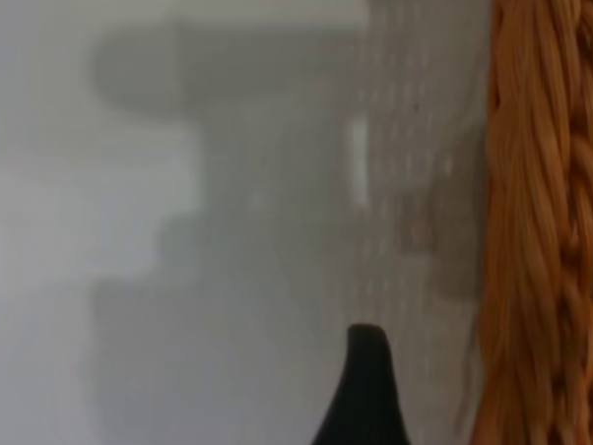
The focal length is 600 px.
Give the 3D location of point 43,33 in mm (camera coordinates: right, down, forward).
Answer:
(-80, -60, 195)

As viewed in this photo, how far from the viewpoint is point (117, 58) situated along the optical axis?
19.7 cm

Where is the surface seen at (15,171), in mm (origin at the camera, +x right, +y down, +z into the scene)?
(-91, -17, 198)

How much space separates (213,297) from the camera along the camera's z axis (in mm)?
209

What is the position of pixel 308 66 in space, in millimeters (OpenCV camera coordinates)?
(4, -52, 202)

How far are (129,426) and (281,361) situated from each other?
0.187 feet

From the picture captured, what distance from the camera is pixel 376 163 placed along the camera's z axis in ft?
0.672

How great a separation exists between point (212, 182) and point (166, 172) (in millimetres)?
15

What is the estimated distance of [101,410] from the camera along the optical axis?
0.210 m

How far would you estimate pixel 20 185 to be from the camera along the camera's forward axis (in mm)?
199

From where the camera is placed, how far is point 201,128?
0.663 feet

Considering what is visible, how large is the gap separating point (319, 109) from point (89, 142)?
7.7 centimetres

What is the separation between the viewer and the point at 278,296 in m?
0.210

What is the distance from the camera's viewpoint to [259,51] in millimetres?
201

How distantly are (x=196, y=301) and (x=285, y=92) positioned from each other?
3.07 inches

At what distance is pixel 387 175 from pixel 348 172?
13mm

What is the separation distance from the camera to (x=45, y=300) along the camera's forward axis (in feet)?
0.669

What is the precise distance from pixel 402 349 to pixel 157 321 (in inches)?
3.39
